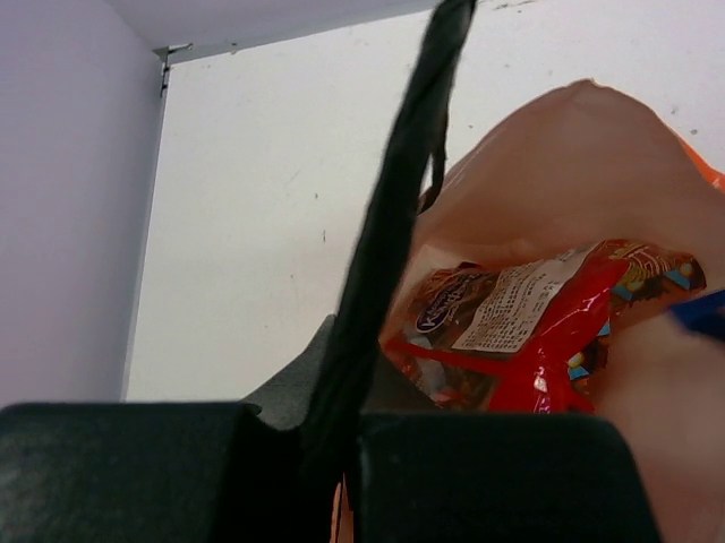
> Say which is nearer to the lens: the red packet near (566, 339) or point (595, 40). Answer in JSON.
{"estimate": "red packet near (566, 339)"}
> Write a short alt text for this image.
A shiny red and brown packet inside an open bag, seen past a dark gripper.
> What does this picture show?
A dark gripper and a dark strip in the foreground are in front of an open pale orange-pink bag holding a shiny red and brown packet, with a scuffed white surface behind.
